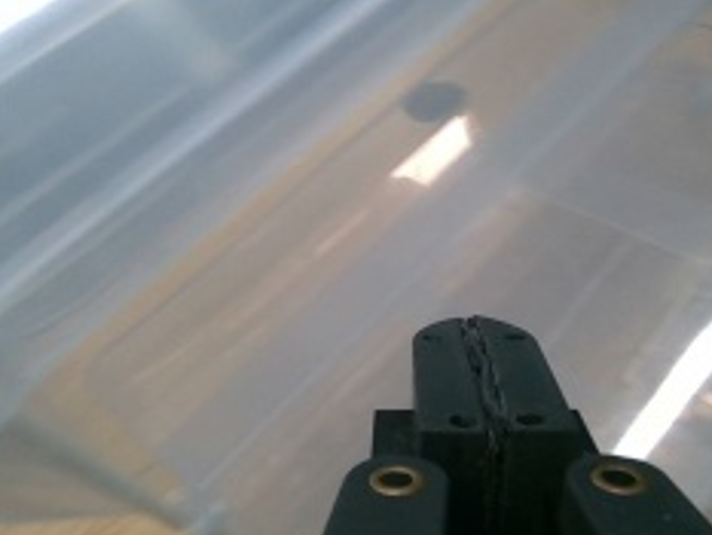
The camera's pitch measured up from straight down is 45°.
